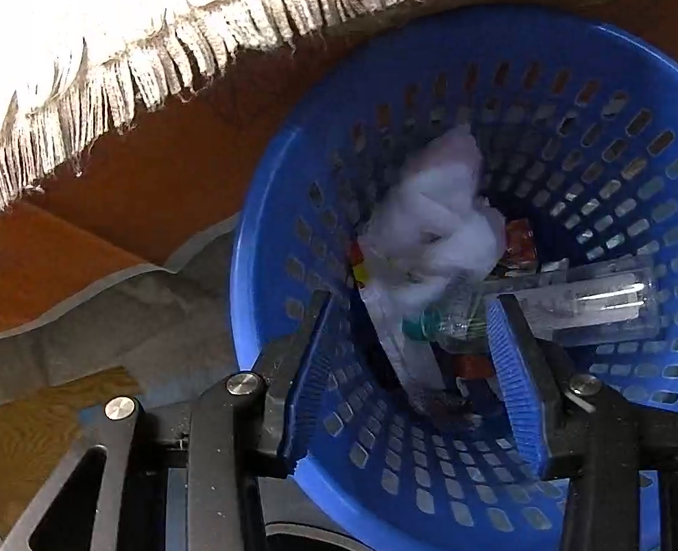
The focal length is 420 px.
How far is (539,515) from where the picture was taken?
155 millimetres

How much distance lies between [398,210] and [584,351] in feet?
0.652

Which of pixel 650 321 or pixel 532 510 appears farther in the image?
pixel 650 321

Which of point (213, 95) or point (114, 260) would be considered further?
point (114, 260)

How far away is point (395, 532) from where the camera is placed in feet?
0.412

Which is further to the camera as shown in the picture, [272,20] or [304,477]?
[304,477]

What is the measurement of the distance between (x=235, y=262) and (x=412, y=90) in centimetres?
11.7

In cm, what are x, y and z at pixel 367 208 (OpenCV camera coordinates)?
(1.9, -4.3, 27.2)

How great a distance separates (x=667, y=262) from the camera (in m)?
0.209

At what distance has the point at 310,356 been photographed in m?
0.096

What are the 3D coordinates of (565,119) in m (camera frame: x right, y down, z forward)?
(0.136, -0.092, 0.216)

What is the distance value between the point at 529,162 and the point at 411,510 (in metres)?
0.242

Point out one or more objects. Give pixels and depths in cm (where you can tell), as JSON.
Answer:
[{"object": "clear plastic bottle", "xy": [580, 297]}, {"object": "white plastic bag", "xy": [442, 210], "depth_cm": 25.6}]

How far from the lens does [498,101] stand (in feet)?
0.708

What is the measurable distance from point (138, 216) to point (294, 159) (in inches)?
3.95

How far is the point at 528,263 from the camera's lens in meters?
0.335

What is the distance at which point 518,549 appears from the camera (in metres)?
0.128

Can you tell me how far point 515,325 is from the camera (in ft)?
0.323
